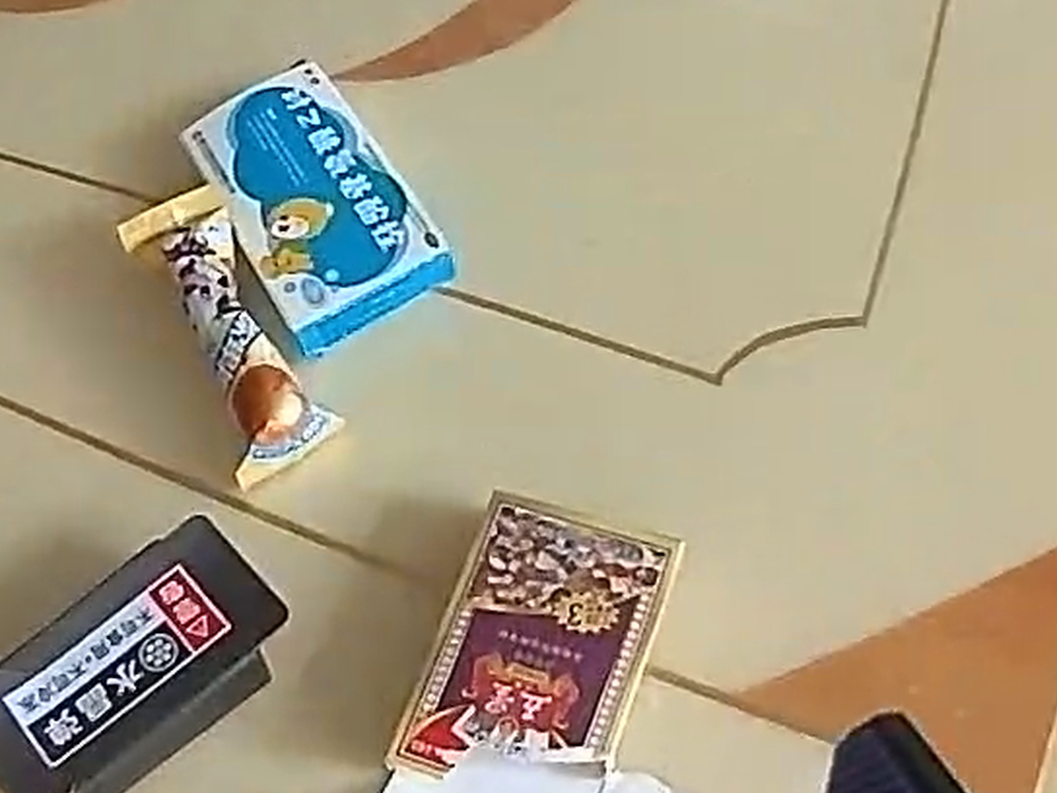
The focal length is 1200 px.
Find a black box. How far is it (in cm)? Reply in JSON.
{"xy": [119, 690], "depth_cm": 33.9}
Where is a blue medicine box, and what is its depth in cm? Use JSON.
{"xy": [319, 210], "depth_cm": 41.9}
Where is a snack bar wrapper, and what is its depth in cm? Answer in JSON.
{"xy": [241, 356], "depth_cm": 38.6}
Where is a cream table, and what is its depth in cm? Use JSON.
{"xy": [1048, 288], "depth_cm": 37.3}
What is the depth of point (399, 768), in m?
0.32
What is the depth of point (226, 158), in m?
0.44
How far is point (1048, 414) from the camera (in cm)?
35.1
